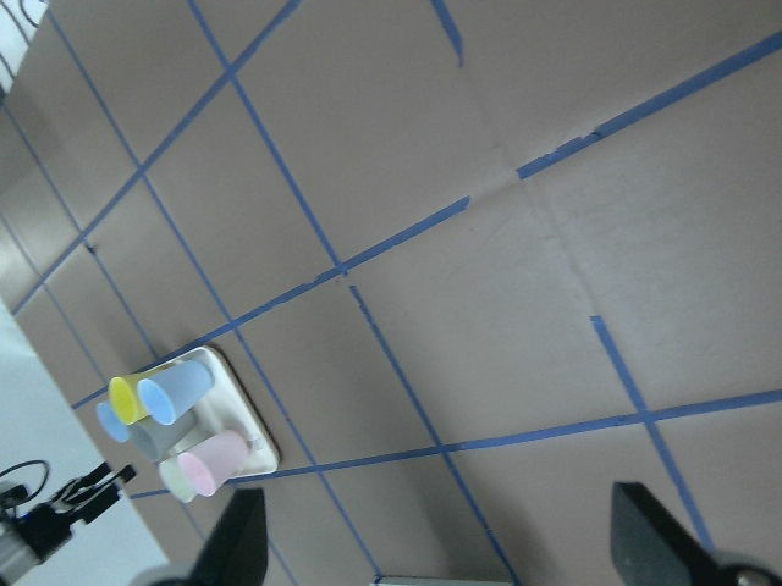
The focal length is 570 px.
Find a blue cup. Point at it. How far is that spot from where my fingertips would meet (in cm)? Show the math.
Where the fingertips would meet: pixel (435, 497), depth ~ 16.0 cm
Blue cup: pixel (172, 390), depth ~ 81.5 cm
Ahead = object depth - fingertip depth = 81.5 - 16.0 = 65.5 cm
Right of the fingertips ~ -32.8 cm
Down from the fingertips ~ 8.2 cm
Total distance = sqrt(ahead**2 + right**2 + down**2) = sqrt(65.5**2 + (-32.8)**2 + 8.2**2) = 73.7 cm
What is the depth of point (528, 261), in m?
0.503
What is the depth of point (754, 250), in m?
0.402
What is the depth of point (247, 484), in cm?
94.6
